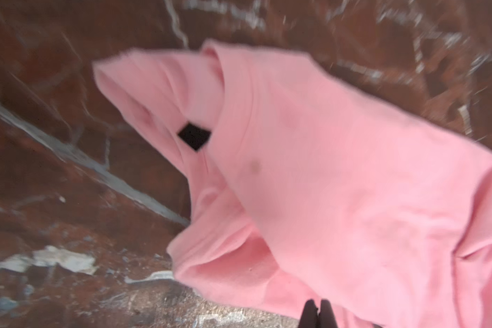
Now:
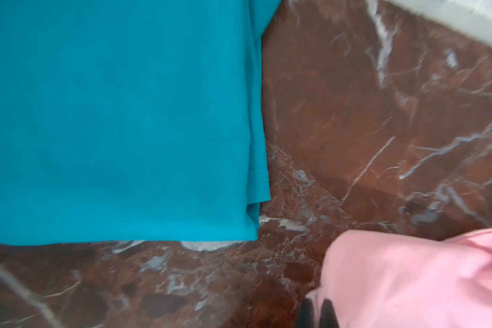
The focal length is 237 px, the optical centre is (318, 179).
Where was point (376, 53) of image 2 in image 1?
out of view
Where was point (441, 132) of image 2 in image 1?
out of view
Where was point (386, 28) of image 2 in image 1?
out of view
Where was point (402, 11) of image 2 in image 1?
out of view
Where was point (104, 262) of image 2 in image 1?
out of view
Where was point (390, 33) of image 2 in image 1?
out of view
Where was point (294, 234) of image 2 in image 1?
out of view
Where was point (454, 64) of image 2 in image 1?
out of view
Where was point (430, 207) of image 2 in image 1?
out of view
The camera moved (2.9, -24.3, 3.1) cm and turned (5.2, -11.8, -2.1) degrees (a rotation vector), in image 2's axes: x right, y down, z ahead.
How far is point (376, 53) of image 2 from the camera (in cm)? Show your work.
Same point in image 1: out of view, so can't triangulate
Depth ≈ 17.2 cm
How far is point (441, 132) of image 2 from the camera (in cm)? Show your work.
Same point in image 1: out of view, so can't triangulate
Depth ≈ 17.5 cm
